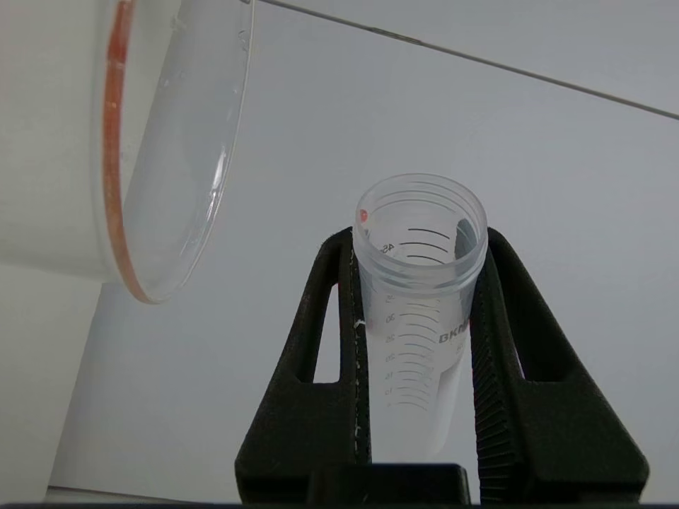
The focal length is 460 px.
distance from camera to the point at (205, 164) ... 14.5 inches
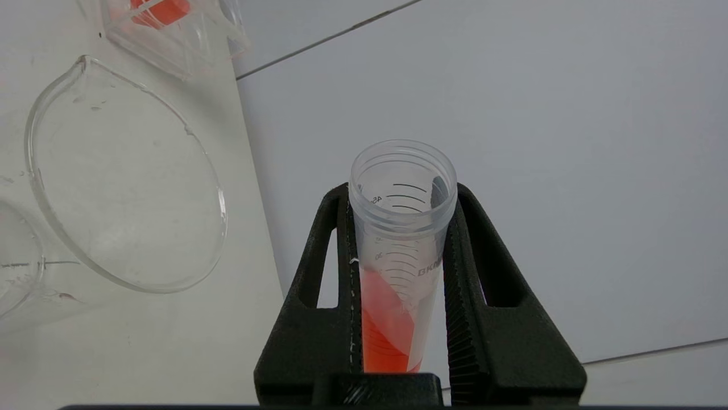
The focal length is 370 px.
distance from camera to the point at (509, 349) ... 2.8 inches
